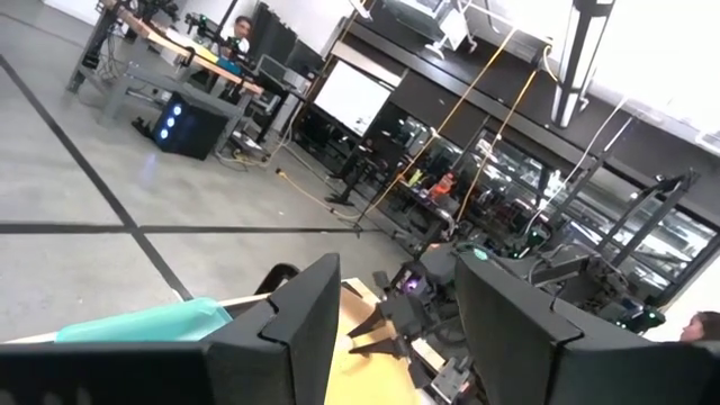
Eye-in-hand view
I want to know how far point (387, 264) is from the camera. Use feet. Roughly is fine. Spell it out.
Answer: thirteen feet
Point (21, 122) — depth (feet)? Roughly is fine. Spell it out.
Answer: seven feet
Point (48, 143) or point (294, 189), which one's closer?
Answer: point (48, 143)
